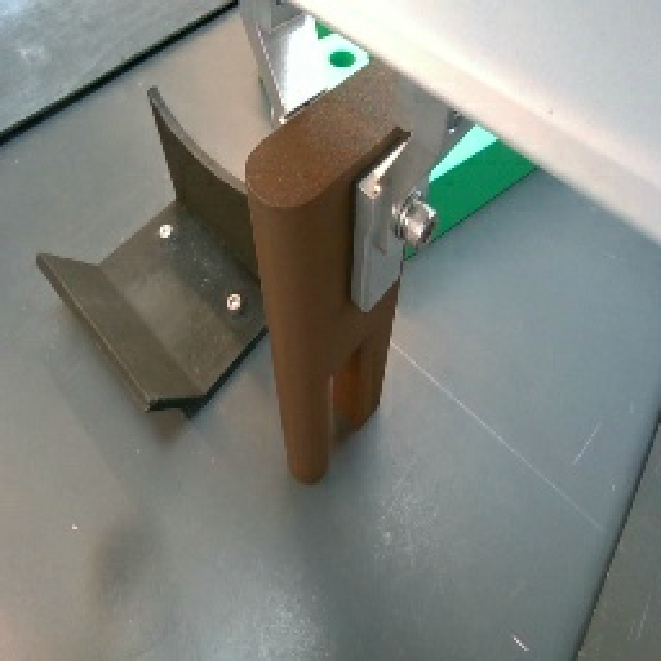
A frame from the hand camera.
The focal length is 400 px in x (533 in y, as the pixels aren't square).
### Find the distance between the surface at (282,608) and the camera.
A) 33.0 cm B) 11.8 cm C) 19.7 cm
C)

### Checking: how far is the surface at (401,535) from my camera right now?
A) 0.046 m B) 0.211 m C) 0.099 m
B)

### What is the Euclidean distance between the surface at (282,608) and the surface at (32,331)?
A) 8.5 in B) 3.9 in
A)

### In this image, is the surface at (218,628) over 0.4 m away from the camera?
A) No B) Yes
A)

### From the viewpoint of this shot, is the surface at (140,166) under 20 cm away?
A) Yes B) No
B)

